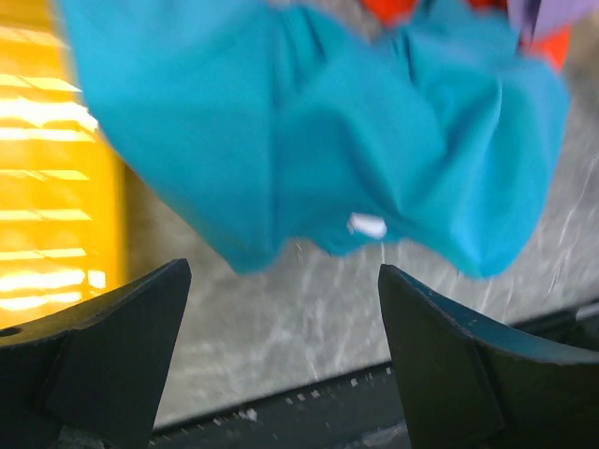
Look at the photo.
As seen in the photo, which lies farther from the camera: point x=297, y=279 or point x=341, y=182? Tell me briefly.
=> Given point x=297, y=279 and point x=341, y=182, the farther one from the lens is point x=297, y=279.
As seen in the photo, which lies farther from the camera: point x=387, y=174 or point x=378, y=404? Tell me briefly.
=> Given point x=387, y=174 and point x=378, y=404, the farther one from the lens is point x=378, y=404.
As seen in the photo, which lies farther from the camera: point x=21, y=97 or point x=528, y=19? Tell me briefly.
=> Given point x=21, y=97 and point x=528, y=19, the farther one from the lens is point x=528, y=19.
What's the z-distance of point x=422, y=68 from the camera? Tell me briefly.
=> From the lens, point x=422, y=68 is about 23.8 centimeters away.
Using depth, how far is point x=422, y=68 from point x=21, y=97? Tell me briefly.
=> A straight line from point x=422, y=68 to point x=21, y=97 would be 24.7 centimeters long.
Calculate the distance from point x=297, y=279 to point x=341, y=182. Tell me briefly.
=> Point x=297, y=279 and point x=341, y=182 are 10.1 centimeters apart.
